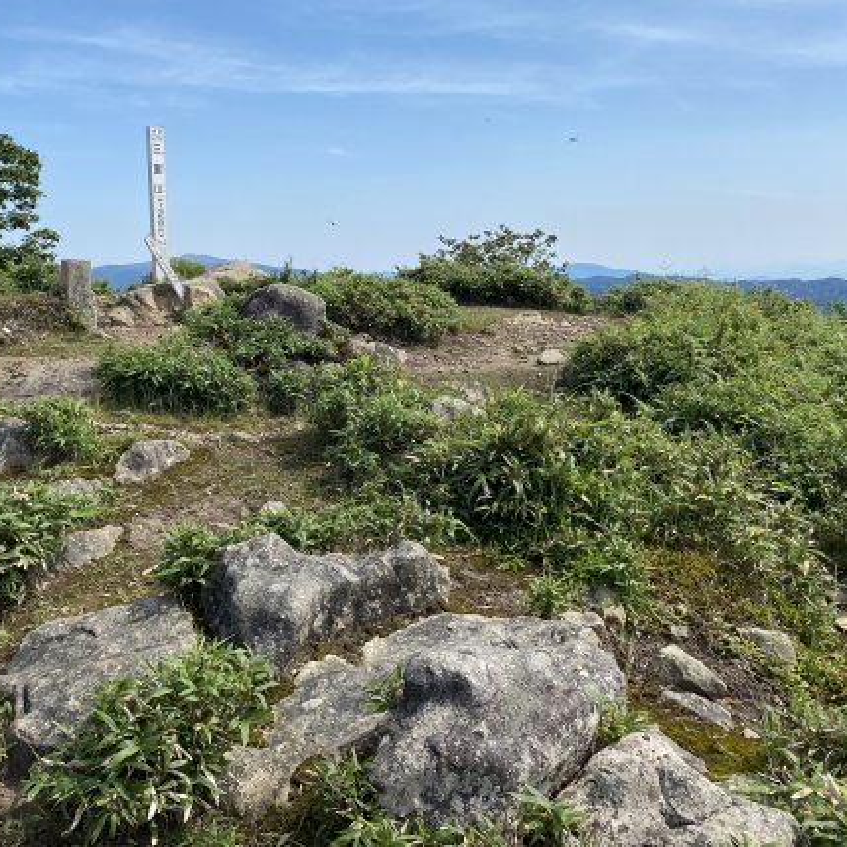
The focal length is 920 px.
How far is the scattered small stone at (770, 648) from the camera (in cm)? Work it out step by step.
Endpoints: (739, 628), (795, 664)
Physical span ≈ 39.1 cm
Span in pixels = √((795 - 739)² + (664 - 628)²) = 67 px
Distance = focal length · physical span / span in pixels = 920 · 39.1 / 67 = 536.9 cm
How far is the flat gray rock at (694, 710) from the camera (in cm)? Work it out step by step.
Endpoints: (661, 692), (735, 723)
Physical span ≈ 40.7 cm
Span in pixels = √((735 - 661)² + (723 - 692)²) = 80 px
Distance = focal length · physical span / span in pixels = 920 · 40.7 / 80 = 468.1 cm
